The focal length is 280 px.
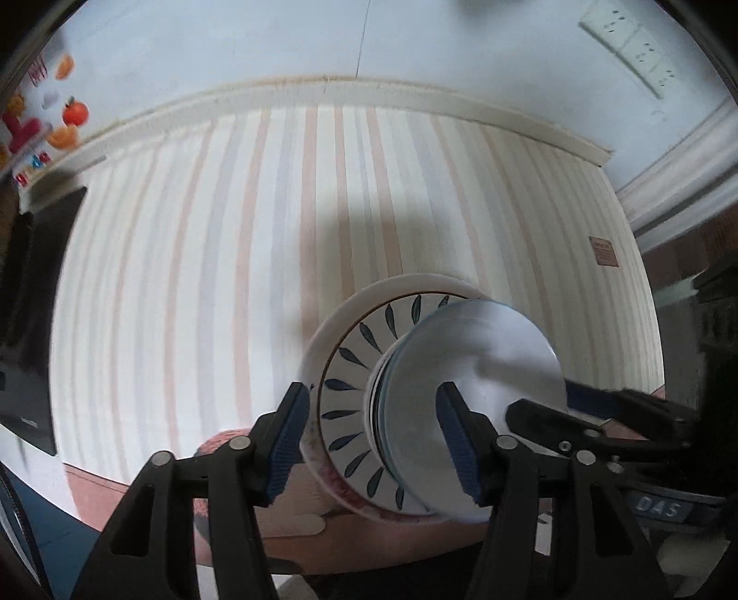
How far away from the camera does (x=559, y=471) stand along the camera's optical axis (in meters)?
0.060

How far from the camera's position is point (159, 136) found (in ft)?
0.880

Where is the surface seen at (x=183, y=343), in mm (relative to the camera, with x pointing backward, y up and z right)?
(-224, -29, -177)

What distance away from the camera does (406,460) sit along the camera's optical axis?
0.371ft

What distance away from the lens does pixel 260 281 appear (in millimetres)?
249

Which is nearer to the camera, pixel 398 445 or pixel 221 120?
pixel 398 445

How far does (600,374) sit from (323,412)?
0.362 meters

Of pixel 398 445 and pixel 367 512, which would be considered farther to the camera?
pixel 367 512

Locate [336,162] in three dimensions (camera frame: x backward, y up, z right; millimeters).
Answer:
(-292, 174, -39)

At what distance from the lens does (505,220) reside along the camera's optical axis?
30.9 centimetres

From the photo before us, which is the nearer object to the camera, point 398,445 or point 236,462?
point 236,462

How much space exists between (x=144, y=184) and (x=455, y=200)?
39.9 centimetres

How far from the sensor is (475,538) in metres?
0.215

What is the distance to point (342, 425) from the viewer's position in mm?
197

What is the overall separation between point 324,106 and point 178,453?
17.76 inches

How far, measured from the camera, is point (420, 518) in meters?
0.178

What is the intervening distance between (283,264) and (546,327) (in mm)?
297

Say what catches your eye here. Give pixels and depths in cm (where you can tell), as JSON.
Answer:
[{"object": "white plate", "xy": [348, 325], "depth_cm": 20.4}, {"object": "plain white bowl", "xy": [475, 359], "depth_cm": 13.9}, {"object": "socket strip", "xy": [631, 41]}, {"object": "striped tablecloth", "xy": [207, 276], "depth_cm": 24.2}, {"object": "printed carton", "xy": [41, 124]}]
